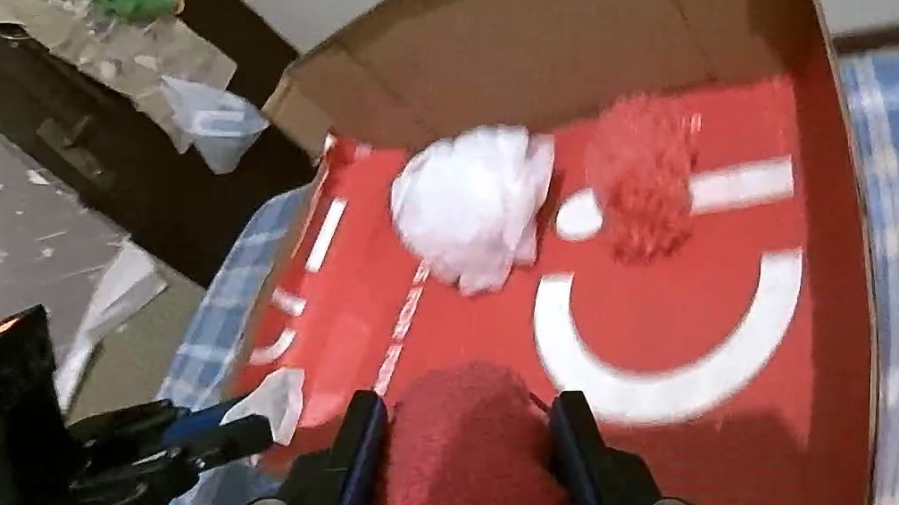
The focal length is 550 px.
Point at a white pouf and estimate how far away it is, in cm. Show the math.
Position in the image: (474, 211)
Opposite edges: (451, 284), (482, 127)
Size in the image = sqrt((482 - 451)**2 + (284 - 127)**2) = 160 px
Actual size ~ 9.0 cm
Depth = focal length * actual size / size in the image = 550 * 9.0 / 160 = 30.9 cm
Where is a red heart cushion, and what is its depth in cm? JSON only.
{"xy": [470, 501], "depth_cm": 8.7}
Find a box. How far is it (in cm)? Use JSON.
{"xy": [559, 2], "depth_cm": 27.4}
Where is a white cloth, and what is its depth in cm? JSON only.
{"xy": [278, 399], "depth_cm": 25.3}
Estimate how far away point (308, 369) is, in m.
0.363
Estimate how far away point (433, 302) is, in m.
0.347
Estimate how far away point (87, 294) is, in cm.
110.4
